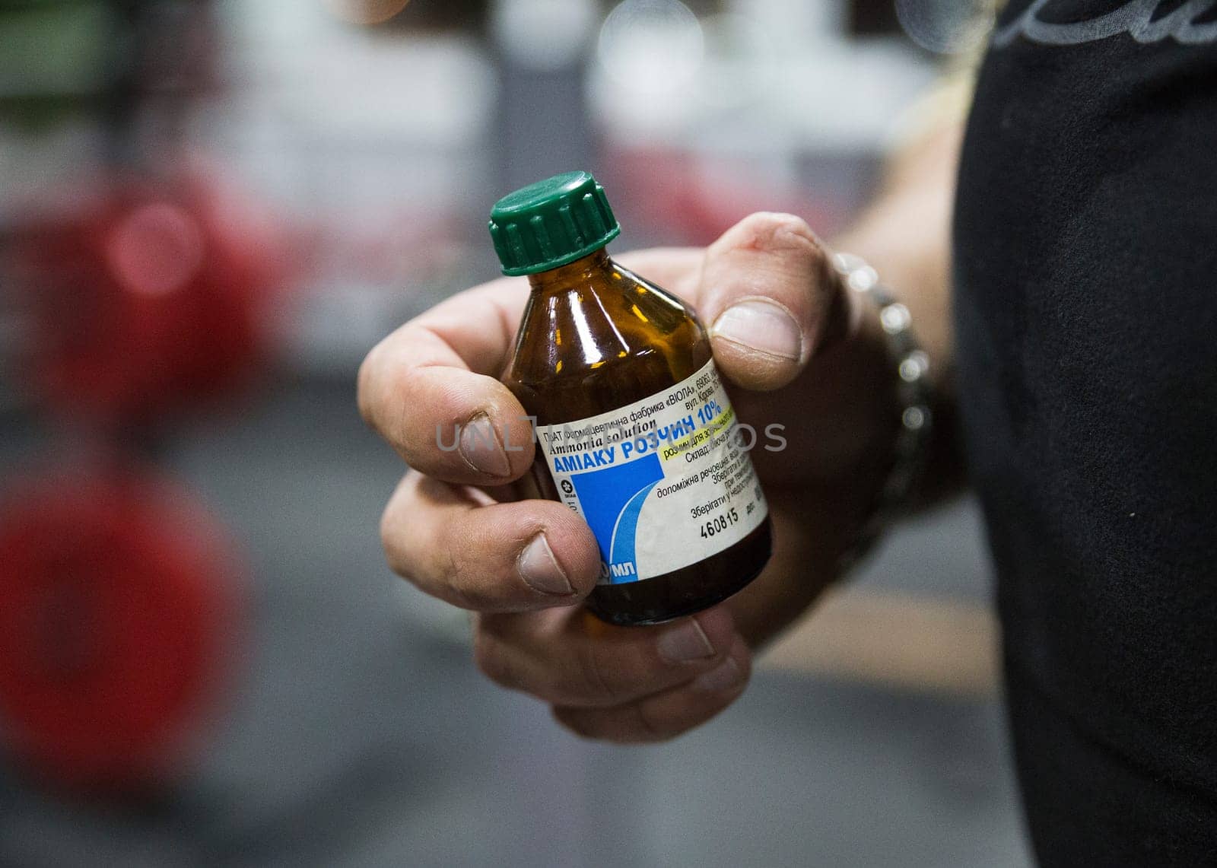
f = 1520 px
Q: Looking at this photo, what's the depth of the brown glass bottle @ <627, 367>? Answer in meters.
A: about 0.261 m
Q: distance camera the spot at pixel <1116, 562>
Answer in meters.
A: about 0.252 m
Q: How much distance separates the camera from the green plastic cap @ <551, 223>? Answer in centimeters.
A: about 26.1 cm
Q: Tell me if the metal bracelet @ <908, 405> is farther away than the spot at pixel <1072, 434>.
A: yes
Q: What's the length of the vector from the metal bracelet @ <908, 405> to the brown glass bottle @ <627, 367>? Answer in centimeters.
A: about 10.9 cm
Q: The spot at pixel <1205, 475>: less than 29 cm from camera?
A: yes
